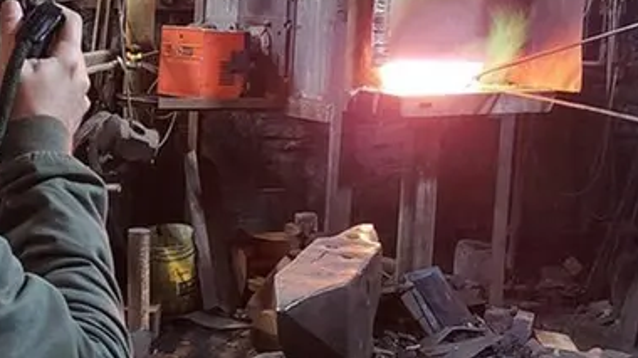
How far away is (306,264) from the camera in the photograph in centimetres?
264

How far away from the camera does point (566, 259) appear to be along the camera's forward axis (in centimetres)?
599

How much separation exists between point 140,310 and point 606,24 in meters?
3.04

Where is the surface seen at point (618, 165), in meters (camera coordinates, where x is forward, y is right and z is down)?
(5.86, 1.70, -0.08)

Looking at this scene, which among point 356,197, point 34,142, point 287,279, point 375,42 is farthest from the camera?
point 356,197

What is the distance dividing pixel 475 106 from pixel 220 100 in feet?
3.68

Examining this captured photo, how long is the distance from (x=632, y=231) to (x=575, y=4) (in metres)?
1.83

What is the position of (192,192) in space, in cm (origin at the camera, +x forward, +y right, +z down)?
(531, -67, 7)

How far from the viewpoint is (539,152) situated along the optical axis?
5.93m

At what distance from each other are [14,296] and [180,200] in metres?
5.04

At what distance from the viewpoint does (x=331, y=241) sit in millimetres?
2904

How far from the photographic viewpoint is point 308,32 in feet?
14.4

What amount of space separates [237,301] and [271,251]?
0.32 m

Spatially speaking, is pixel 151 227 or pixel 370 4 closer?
pixel 370 4

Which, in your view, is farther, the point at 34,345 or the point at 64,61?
the point at 64,61

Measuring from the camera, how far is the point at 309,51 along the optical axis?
4.41 metres

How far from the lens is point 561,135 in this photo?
232 inches

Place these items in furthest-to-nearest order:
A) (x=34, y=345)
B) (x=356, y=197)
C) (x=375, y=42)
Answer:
(x=356, y=197) → (x=375, y=42) → (x=34, y=345)

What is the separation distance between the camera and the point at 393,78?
166 inches

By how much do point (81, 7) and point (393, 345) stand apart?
7.12ft

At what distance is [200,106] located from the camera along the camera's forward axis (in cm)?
450

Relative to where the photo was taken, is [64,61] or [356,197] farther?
[356,197]

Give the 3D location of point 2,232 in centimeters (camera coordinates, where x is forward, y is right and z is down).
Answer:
(103, -33, 6)
